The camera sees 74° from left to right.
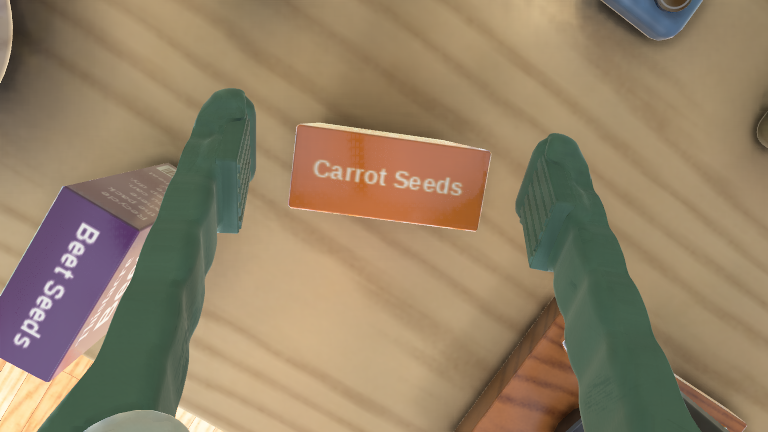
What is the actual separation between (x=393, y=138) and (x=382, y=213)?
0.089ft

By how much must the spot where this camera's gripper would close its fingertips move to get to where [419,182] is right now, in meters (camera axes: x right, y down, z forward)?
(0.010, 0.008, 0.007)

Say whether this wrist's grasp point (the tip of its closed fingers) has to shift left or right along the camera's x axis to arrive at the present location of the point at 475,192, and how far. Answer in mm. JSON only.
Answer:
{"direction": "right", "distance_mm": 30}

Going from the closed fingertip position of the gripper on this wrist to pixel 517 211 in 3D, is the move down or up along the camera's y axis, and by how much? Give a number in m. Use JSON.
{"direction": "down", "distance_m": 0.019}

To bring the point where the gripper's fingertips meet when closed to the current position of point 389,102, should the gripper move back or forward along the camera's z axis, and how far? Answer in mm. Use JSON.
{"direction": "forward", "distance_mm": 99}

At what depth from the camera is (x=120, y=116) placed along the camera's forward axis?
0.881 feet

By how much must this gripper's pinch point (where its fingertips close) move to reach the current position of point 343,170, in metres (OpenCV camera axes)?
(-0.017, 0.004, 0.005)

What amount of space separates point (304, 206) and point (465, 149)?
0.061 meters

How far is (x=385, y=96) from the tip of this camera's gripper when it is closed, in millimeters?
108

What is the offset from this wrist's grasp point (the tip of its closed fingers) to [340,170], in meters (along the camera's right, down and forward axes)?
(-0.018, 0.004, 0.005)

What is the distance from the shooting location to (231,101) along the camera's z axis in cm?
15.5

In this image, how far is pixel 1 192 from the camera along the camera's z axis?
0.893 feet

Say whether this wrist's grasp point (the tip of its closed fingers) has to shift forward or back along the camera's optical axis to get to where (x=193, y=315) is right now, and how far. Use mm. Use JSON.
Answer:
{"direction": "back", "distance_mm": 66}

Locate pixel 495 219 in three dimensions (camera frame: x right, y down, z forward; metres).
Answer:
(0.064, 0.002, 0.290)

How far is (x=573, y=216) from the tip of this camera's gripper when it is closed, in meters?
0.064

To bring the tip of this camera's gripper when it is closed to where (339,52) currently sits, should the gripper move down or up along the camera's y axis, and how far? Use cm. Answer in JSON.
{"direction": "up", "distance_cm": 6.6}

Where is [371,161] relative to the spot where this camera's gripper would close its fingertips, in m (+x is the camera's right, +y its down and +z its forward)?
(-0.007, 0.001, 0.005)

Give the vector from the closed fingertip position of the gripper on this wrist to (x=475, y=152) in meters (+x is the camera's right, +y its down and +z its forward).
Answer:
(0.030, -0.002, 0.006)

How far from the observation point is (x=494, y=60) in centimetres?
27.4

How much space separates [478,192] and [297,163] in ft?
0.216
